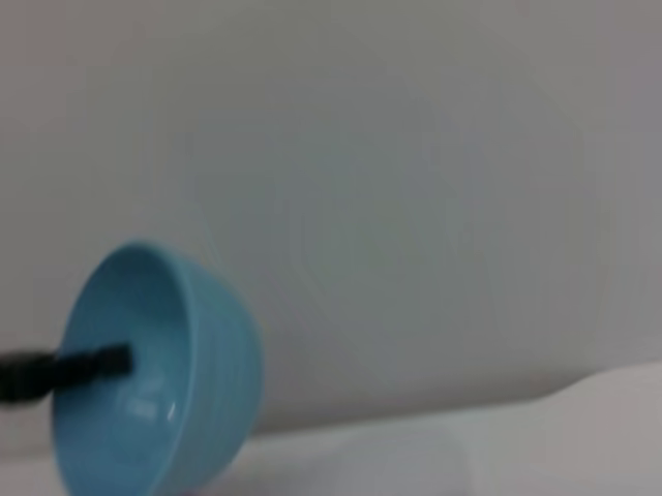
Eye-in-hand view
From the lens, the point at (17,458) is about 791 millimetres away.
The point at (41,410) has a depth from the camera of 739 millimetres.
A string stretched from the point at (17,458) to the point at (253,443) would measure 410 millimetres.
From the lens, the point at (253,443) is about 561 millimetres away.
